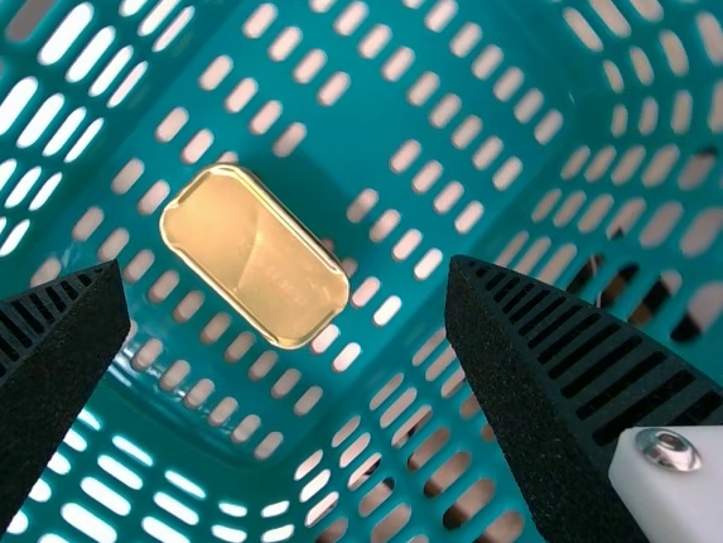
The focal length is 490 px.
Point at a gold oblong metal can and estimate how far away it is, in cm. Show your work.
Pixel: (225, 225)
Opposite edges: (184, 187), (328, 322)
Apparent size = √((328 - 184)² + (322 - 187)²) = 197 px
Actual size ≈ 9.1 cm
Distance = focal length · actual size / apparent size = 490 · 9.1 / 197 = 22.6 cm
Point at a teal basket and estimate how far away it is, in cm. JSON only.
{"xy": [516, 118], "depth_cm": 28.5}
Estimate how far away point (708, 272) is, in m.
0.178
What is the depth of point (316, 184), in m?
0.278
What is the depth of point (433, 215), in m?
0.288
